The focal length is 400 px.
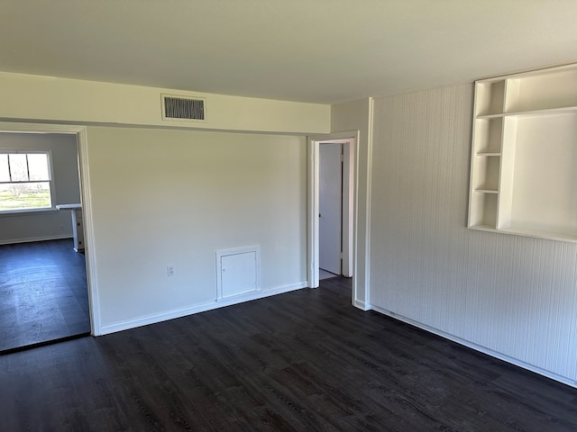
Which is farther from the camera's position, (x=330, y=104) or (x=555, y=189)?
(x=330, y=104)

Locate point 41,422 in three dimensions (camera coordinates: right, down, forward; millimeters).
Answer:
(-1621, 1355, 2588)

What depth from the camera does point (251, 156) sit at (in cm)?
468

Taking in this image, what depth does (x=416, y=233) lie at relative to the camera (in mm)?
3869

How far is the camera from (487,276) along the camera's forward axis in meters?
3.34

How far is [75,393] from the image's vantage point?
2.91 m

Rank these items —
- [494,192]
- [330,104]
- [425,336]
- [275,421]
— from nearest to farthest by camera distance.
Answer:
[275,421], [494,192], [425,336], [330,104]

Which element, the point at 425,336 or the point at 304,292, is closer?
the point at 425,336

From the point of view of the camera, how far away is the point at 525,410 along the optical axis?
2.66 metres

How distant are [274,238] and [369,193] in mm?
1379

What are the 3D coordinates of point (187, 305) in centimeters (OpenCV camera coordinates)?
(-112, 100, 441)

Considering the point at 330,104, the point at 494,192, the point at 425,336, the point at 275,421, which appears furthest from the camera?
the point at 330,104

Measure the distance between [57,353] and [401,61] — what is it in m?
3.73

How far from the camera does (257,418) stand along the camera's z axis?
2.62 metres

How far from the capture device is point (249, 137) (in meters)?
4.64

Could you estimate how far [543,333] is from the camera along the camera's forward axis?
3.02 metres

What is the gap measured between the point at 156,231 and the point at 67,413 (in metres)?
1.86

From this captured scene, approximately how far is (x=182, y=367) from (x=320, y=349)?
1209mm

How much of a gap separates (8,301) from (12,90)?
3.12 m

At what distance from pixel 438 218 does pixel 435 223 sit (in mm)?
66

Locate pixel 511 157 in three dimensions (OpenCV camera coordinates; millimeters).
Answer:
(1781, -464, 3152)

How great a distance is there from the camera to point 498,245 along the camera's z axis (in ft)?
10.7

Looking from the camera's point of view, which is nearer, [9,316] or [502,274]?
[502,274]
